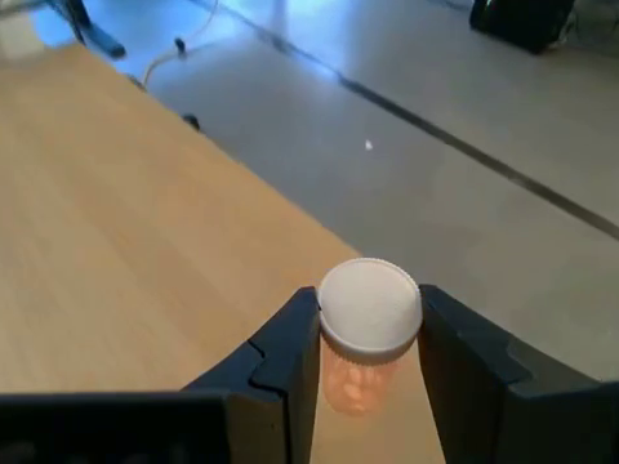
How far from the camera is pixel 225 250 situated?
21.0 centimetres

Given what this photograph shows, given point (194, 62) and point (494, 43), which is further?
point (494, 43)

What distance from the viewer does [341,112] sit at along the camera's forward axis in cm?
189.7

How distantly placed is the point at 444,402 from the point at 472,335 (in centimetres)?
1.6

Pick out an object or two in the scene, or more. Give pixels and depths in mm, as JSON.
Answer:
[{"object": "pink bottle", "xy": [364, 338], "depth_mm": 91}]

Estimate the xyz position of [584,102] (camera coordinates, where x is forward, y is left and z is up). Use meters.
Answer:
(1.985, -1.363, 0.642)

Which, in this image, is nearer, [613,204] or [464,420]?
[464,420]

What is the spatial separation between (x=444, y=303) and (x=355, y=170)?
1.604 meters

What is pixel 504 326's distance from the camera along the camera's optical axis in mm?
1258

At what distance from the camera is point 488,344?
71 mm

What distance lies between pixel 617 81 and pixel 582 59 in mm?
233

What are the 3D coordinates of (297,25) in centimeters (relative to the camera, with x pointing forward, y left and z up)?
(239.0, 6.8, 118.4)

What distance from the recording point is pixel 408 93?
78.60 inches

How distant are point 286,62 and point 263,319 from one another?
7.100ft

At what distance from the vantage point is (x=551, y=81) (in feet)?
6.829

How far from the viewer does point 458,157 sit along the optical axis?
5.644ft

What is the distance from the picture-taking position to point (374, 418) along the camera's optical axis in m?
0.160
